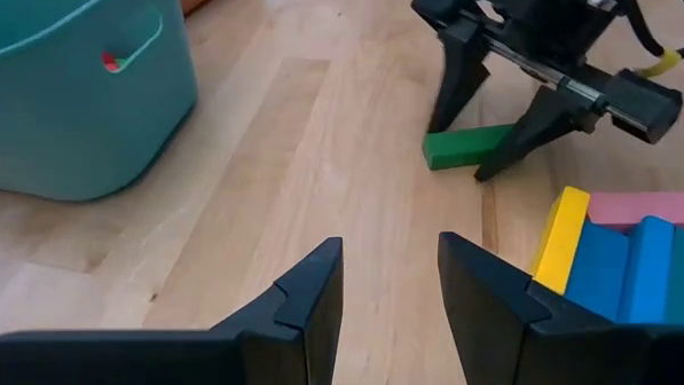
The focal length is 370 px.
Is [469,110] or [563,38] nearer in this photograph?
[563,38]

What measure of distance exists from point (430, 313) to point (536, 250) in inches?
3.17

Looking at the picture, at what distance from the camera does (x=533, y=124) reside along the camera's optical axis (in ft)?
0.750

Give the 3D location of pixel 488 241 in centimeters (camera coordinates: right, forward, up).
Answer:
(9.2, 23.1, -3.1)

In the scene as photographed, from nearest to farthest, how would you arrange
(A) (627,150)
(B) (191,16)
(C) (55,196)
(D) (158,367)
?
1. (D) (158,367)
2. (C) (55,196)
3. (A) (627,150)
4. (B) (191,16)

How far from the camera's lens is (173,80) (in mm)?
284

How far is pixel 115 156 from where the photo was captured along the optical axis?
24.6cm

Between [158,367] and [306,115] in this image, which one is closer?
[158,367]

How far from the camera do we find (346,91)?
333 mm

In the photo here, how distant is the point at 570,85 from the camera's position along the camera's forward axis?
21.3 cm

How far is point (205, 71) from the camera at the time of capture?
0.361 metres

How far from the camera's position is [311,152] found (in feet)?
0.940

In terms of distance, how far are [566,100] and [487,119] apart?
92 mm

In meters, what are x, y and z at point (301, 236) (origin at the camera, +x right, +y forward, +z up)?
(-0.026, 0.239, -0.028)

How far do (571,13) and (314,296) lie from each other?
0.222 metres

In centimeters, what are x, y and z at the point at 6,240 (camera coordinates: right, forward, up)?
(-22.0, 24.5, -3.1)

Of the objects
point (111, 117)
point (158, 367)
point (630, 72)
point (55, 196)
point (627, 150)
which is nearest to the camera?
point (158, 367)

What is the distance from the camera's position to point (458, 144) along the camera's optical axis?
0.873 feet

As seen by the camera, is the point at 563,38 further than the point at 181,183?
No

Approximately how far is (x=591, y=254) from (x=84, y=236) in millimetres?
313

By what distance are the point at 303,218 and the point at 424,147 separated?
105 mm

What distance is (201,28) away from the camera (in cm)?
41.4
